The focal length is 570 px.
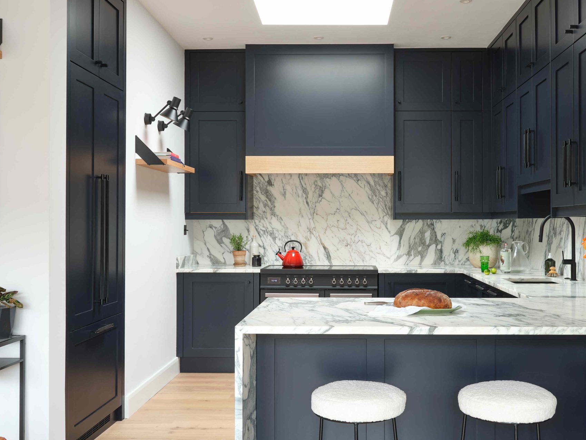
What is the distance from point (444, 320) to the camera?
2.09m

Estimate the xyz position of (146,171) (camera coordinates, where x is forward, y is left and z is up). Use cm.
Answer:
(412, 103, 34)

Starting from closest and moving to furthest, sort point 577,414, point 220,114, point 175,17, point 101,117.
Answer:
1. point 577,414
2. point 101,117
3. point 175,17
4. point 220,114

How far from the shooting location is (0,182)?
2838mm

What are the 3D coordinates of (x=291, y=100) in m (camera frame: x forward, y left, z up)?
(4.83, 0.01, 1.01)

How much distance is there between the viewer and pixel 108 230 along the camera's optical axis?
3.43 metres

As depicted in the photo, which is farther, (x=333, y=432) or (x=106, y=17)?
(x=106, y=17)

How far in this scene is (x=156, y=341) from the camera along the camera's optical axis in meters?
4.38

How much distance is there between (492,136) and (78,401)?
3.66 meters

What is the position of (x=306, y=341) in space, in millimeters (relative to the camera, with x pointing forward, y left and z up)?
(2353, -57, -504)

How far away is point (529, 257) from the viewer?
4.76 m

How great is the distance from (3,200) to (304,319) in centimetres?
163

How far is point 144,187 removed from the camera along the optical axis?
407cm

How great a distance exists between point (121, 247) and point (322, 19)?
86.3 inches

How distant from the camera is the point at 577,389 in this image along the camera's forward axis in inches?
87.9

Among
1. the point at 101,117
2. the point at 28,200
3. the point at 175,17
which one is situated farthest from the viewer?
the point at 175,17

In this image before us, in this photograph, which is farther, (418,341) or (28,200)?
(28,200)

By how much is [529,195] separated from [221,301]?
2611 mm

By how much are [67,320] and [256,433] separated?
4.05 feet

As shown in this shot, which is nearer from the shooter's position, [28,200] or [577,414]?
[577,414]

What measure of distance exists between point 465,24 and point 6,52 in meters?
3.06

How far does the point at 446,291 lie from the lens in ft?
15.4

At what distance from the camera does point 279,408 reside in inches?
92.9
